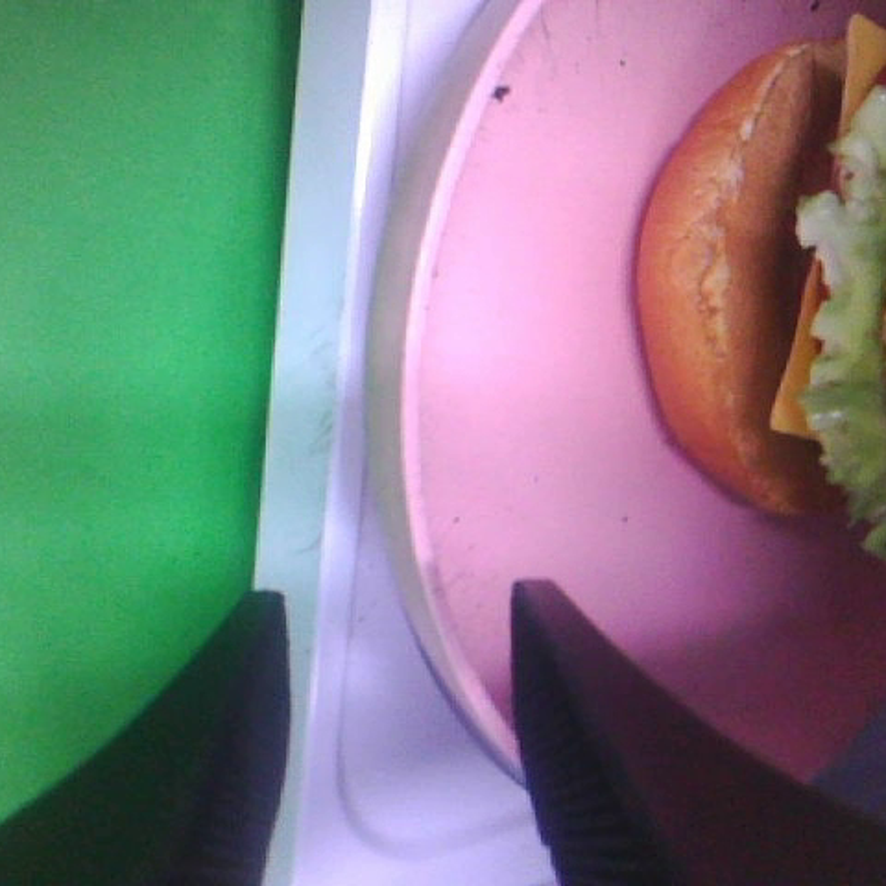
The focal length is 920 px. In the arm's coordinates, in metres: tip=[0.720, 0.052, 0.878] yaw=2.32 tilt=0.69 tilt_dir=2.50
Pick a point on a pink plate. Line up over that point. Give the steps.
Pink plate: at (525, 462)
Where the gripper would land: (85, 495)
Gap right in the picture ≈ 0.072 m
Gap up in the picture ≈ 0.007 m
Picture right, in the arm's axes = (cos(yaw), sin(yaw)) = (cos(2.32), sin(2.32)) = (-0.681, 0.732)
Picture up, in the arm's axes = (-sin(yaw), cos(yaw)) = (-0.732, -0.681)
Move = gap right · picture right + gap up · picture up = 0.072 · (-0.681, 0.732) + 0.007 · (-0.732, -0.681) = (-0.054, 0.048) m
Target = tip + move = (0.720, 0.052) + (-0.054, 0.048) = (0.666, 0.100) m
Length of the move = √((-0.054)² + 0.048²) = 0.072 m
Lined up before moving (within 0.02 m)? 0.072 ≥ 0.02, so no
